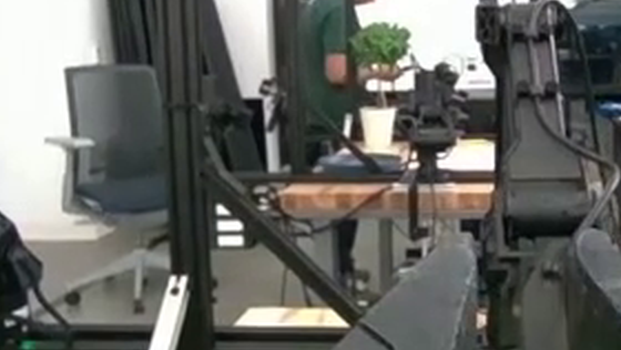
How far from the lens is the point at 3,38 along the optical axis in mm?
4772

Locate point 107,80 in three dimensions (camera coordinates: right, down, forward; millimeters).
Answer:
(-942, -458, 3717)

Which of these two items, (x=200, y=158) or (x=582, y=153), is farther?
(x=200, y=158)

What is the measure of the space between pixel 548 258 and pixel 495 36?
0.722 feet

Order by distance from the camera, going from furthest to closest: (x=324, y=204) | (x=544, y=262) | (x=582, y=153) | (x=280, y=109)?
(x=280, y=109) > (x=324, y=204) > (x=582, y=153) > (x=544, y=262)

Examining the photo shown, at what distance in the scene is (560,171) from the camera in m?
0.475

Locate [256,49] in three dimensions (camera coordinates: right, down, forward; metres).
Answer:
(-0.300, -0.749, 4.421)

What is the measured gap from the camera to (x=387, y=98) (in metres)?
2.884

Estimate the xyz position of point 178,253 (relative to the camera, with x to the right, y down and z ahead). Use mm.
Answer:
(-145, 90, 881)

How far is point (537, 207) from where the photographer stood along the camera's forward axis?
0.464 metres

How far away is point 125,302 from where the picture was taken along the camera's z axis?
3534 millimetres

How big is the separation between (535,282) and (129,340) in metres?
0.651

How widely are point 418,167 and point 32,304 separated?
1.127 metres

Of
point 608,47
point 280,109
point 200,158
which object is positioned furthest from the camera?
point 608,47

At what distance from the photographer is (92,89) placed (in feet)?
12.278

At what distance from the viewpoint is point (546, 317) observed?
412 mm

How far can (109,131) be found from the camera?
3.731 metres

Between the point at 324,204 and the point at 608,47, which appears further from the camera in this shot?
the point at 608,47

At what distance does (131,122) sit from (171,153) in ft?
9.597

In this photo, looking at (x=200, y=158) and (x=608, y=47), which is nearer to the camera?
(x=200, y=158)

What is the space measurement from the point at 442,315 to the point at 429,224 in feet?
5.850

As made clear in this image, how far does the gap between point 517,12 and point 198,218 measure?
1.536 ft

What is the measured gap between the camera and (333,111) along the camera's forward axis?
10.550 feet
